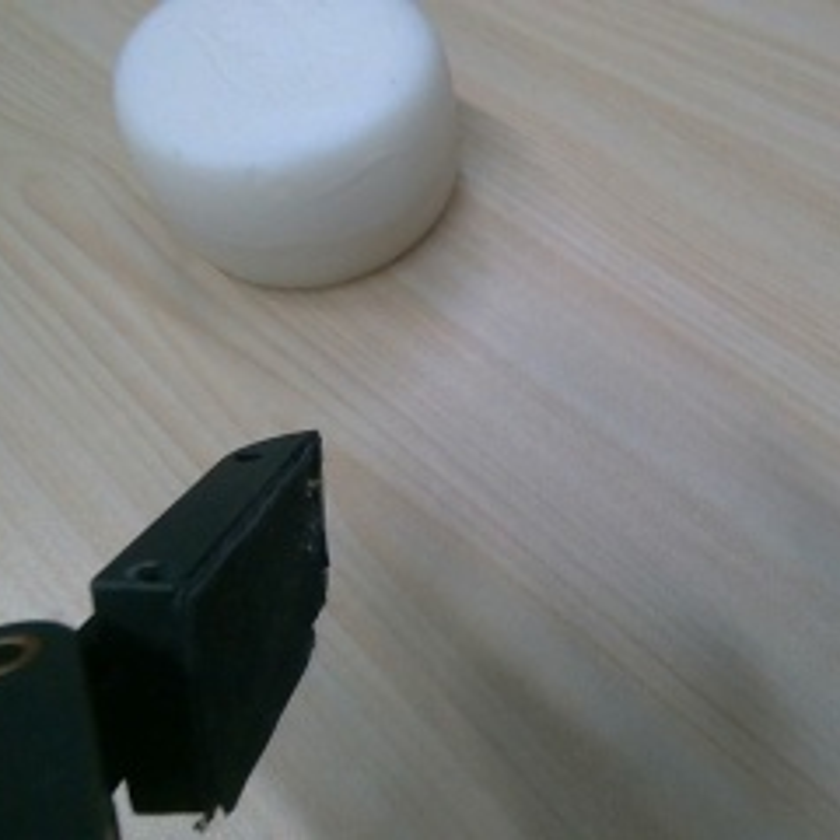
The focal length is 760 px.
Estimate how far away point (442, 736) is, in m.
0.12
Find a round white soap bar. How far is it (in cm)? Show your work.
Pixel: (281, 96)
Edges: (127, 143), (456, 143)
Size in the image = 456 - 127 = 329 px
Real size ≈ 6.1 cm
Distance from the camera = focal length × real size / size in the image = 760 × 6.1 / 329 = 14.1 cm
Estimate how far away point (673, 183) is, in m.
0.17
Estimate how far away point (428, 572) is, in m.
0.13
